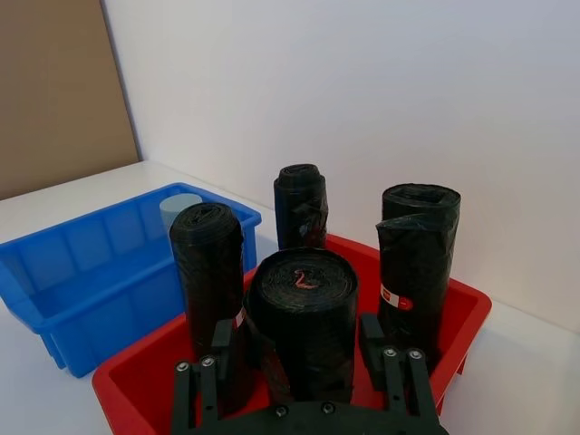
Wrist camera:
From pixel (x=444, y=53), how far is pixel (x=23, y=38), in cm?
My estimate is 70.1cm.

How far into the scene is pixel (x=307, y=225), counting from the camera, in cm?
27.5cm or so.

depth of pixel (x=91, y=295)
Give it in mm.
I'd estimate 407mm.

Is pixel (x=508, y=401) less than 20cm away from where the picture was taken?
No.

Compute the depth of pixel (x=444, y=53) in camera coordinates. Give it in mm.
It's 320mm away.

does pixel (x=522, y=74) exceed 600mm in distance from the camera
No.

